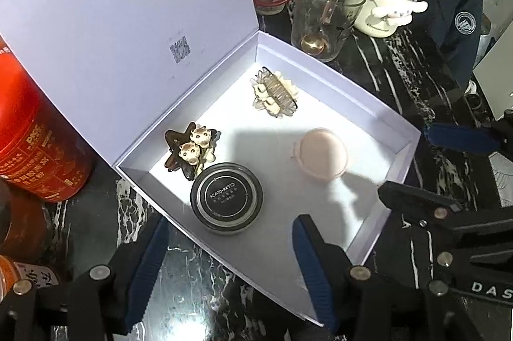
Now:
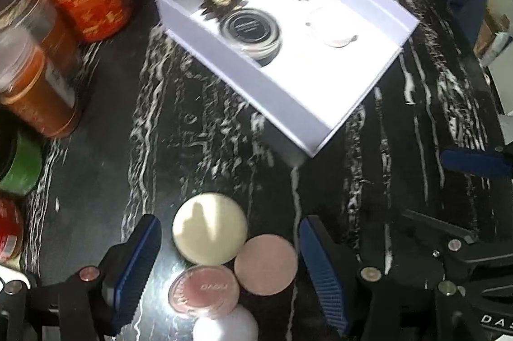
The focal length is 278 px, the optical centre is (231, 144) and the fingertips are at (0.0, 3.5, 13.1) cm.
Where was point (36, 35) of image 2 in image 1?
out of view
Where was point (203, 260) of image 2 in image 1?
out of view
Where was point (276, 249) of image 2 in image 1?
out of view
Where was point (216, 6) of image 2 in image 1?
[184, 164]
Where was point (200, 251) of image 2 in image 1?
out of view
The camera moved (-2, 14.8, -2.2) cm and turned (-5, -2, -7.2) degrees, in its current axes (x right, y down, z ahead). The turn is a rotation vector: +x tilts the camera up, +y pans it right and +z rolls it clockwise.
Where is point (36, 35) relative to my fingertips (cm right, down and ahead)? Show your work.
Same point in image 1: out of view, so can't triangulate
Depth ≈ 20.8 cm
Right of the camera ≈ -19.1 cm
Down from the camera ≈ -10.7 cm
Offset = (right, down, depth) - fingertips = (-19.1, -10.7, 20.8) - (0.0, 3.5, 13.1) = (-19.1, -14.2, 7.7) cm
Between the fingers? no
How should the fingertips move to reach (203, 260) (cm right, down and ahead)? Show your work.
Same point in image 1: out of view, so can't triangulate
Depth ≈ 18.3 cm
Right of the camera ≈ -2.0 cm
Down from the camera ≈ 8.2 cm
Offset = (right, down, depth) - fingertips = (-2.0, 8.2, 18.3) - (0.0, 3.5, 13.1) = (-2.0, 4.7, 5.2) cm
Between the fingers? no
